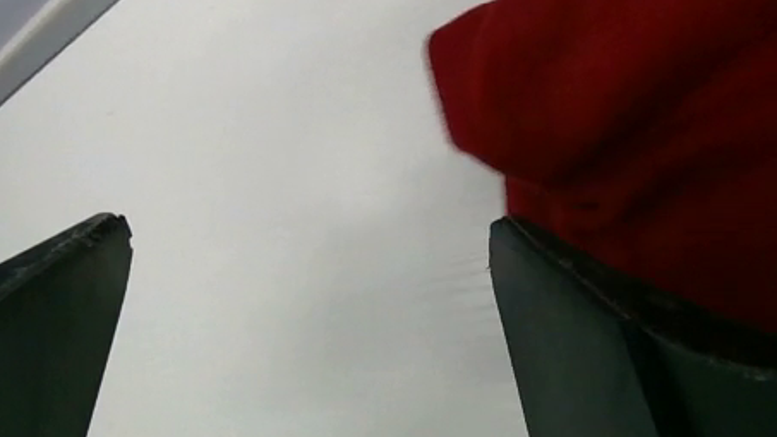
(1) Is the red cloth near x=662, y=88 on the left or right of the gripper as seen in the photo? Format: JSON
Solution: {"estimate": "right"}
